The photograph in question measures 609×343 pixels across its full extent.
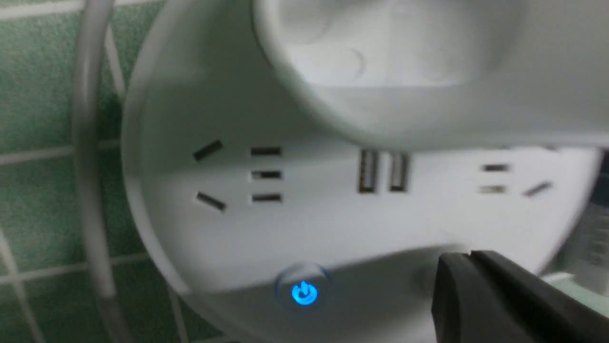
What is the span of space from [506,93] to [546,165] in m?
0.034

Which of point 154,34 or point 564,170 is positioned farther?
point 564,170

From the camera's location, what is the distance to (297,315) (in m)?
0.126

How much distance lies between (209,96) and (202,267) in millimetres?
47

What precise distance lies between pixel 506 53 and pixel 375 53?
0.035 metres

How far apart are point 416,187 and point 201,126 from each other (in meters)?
0.060

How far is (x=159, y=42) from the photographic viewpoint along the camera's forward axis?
0.098m

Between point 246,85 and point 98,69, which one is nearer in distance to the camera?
point 246,85

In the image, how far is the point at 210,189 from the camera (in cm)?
11.0

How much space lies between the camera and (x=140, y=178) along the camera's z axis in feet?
0.358

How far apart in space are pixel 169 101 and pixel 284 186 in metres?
0.035

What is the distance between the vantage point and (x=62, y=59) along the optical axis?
0.123 metres

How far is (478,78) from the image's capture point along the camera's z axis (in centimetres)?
11.2

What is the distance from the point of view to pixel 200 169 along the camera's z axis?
0.353ft

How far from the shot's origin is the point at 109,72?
12.7 cm

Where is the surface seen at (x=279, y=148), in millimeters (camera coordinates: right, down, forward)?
(-7, -7, 108)

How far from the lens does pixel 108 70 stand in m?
0.126

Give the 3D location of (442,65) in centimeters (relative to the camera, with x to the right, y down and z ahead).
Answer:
(3.5, -2.9, 11.1)

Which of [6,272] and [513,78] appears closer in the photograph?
[513,78]

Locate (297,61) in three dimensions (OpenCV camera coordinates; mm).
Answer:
(-2, -28, 104)

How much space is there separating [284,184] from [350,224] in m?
0.022
